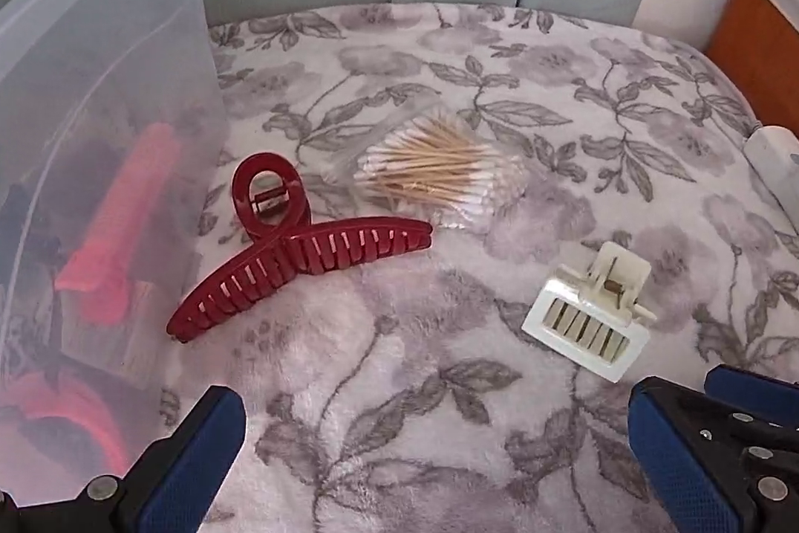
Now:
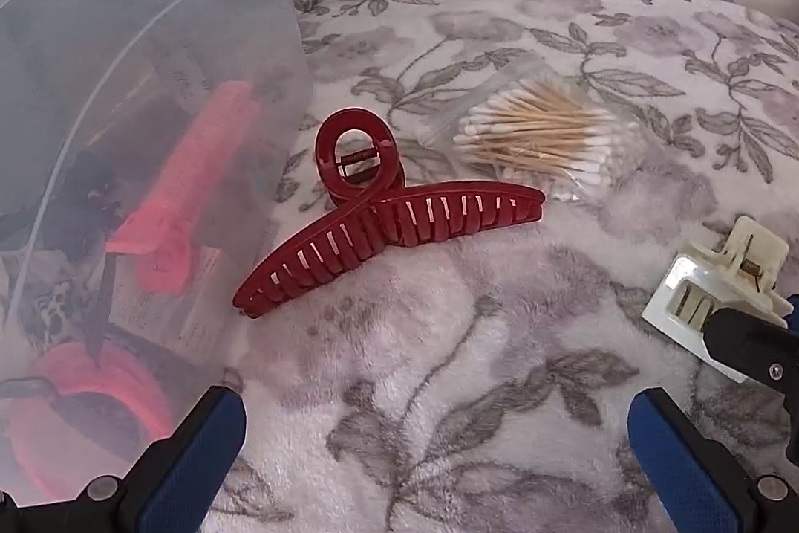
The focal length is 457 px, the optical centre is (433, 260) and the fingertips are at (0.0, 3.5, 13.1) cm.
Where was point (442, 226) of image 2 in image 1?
[344, 256]
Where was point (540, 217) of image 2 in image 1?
[430, 245]
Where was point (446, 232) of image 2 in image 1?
[348, 260]
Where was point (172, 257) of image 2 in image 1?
[112, 291]
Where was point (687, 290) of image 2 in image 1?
[563, 306]
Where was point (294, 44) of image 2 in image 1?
[211, 83]
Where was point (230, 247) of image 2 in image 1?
[160, 279]
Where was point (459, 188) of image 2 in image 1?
[356, 224]
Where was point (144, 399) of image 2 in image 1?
[97, 421]
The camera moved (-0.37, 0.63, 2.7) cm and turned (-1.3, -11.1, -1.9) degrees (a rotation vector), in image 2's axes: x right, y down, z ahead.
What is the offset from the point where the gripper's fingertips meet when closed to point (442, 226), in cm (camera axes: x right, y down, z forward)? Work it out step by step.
In image 1: (344, 256)
Lens distortion: small
With the camera's turn undone = (344, 256) rotated by (1.3, 11.1, 1.9) degrees = (434, 244)
Disparity in y = 244 - 226 = 18 px
Pixels from centre = 244 - 260 = -16 px
Depth = (focal length × move down - pixels from centre × move ahead) / disparity = (457 × 0.63 - (-16) × 2.7) / 18 = (287.91 - (-43.2)) / 18 = 331.11 / 18 = 18.4 cm
Right of the camera = (x - centre x) × depth / focal length = (442 - 433) × 18.4 / 457 = 0.4 cm
Down from the camera = (y - centre y) × depth / focal length = (226 - 260) × 18.4 / 457 = -1.4 cm
Offset = (right, down, depth) - fingertips = (0.4, -1.4, 18.4) - (0.0, 3.5, 13.1) = (0.4, -4.9, 5.3) cm
Between the fingers? no
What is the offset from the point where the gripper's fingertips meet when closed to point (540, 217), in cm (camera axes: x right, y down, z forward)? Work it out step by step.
In image 1: (430, 245)
Lens distortion: too large to triangulate
Depth ≈ 18.3 cm
Right of the camera = (x - centre x) × depth / focal length = (540 - 433) × 18.3 / 457 = 4.3 cm
Down from the camera = (y - centre y) × depth / focal length = (217 - 260) × 18.3 / 457 = -1.7 cm
Offset = (right, down, depth) - fingertips = (4.3, -1.7, 18.3) - (0.0, 3.5, 13.1) = (4.3, -5.2, 5.2) cm
Between the fingers? no
